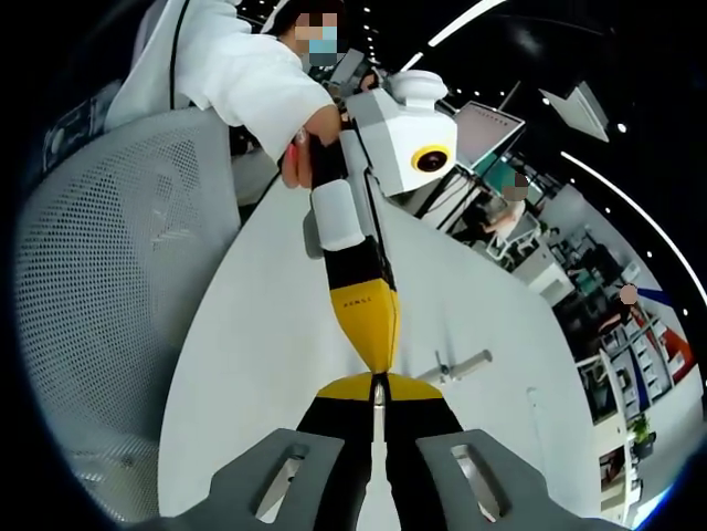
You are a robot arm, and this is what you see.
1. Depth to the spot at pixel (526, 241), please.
2.908 metres
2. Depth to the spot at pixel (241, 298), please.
0.223 metres
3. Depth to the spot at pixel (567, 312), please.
2.814 metres
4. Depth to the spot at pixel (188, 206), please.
0.194 metres
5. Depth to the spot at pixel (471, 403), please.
0.276 metres
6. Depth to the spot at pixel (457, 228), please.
2.284 metres
